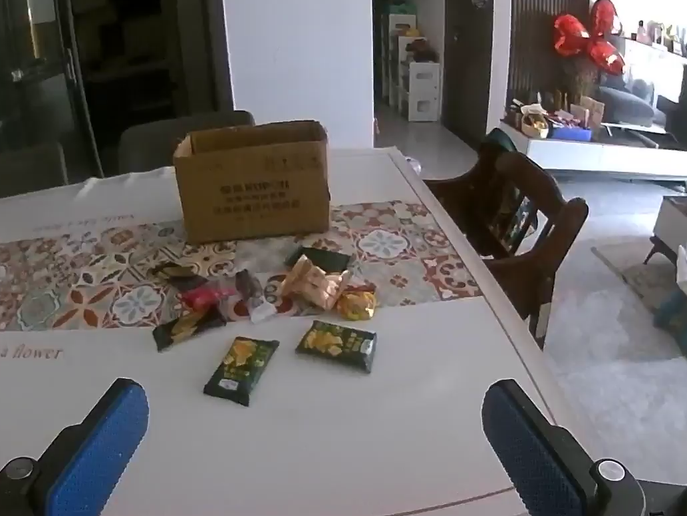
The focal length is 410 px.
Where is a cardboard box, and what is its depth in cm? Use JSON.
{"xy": [248, 182], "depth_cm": 59.3}
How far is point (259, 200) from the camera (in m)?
0.612
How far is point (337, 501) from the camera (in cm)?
30.2
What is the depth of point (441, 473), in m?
0.315
